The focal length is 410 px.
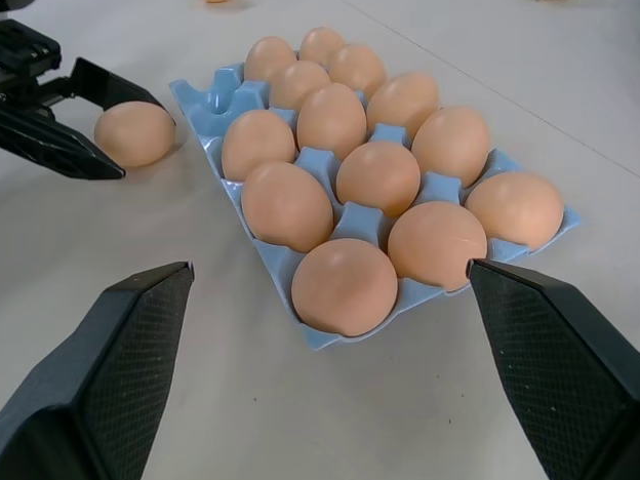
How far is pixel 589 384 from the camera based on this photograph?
0.06 meters

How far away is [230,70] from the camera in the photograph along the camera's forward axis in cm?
28.6

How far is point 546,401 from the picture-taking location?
72 mm

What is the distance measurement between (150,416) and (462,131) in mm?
194

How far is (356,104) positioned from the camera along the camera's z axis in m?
0.23

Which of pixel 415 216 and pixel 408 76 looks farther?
pixel 408 76

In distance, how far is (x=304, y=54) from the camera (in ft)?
0.98

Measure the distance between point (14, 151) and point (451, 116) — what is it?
0.752ft

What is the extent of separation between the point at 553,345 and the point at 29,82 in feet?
0.92

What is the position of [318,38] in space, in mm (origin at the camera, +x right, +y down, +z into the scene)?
(-1, -147, 294)

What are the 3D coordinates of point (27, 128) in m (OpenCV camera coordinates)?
(-0.146, -0.056, 0.197)

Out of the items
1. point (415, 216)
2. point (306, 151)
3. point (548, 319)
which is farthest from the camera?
point (306, 151)

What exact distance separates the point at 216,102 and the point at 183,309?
22.0 centimetres

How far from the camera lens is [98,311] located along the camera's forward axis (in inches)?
2.69

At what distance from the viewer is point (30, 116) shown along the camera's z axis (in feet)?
0.65

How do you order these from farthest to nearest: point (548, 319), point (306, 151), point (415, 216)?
point (306, 151), point (415, 216), point (548, 319)

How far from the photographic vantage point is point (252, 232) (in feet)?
0.63

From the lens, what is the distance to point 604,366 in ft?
0.20

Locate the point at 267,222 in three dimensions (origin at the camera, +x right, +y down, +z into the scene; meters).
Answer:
(-0.024, -0.008, 0.183)

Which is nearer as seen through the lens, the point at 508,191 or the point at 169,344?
the point at 169,344

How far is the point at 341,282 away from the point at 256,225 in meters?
0.05

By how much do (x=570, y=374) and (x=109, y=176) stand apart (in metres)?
0.24

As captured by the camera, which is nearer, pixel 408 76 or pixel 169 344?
pixel 169 344
